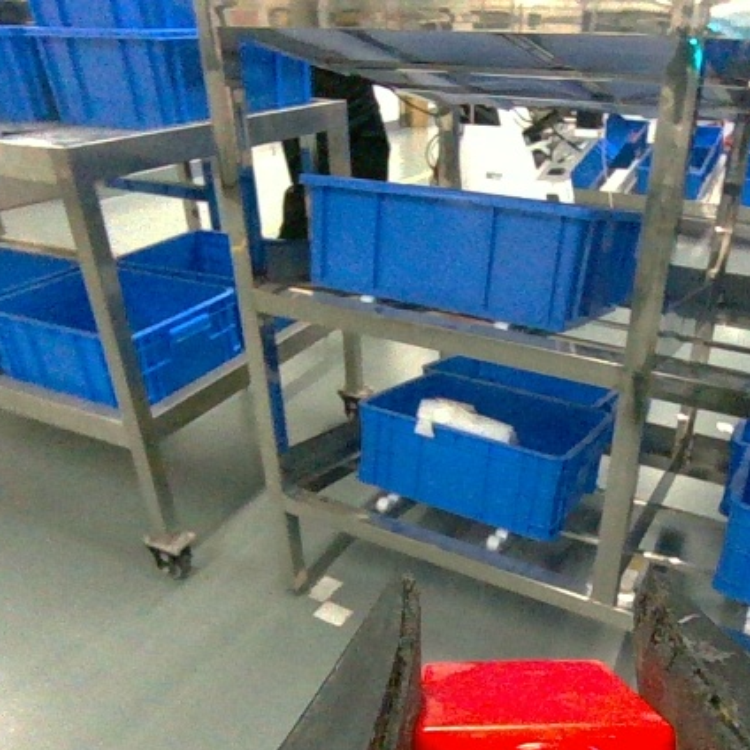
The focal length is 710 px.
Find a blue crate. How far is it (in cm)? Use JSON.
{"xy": [520, 487], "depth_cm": 126.9}
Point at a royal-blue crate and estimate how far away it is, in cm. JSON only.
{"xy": [183, 319], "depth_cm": 142.5}
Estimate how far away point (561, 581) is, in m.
1.195
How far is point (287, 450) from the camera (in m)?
1.350
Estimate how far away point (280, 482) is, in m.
1.355
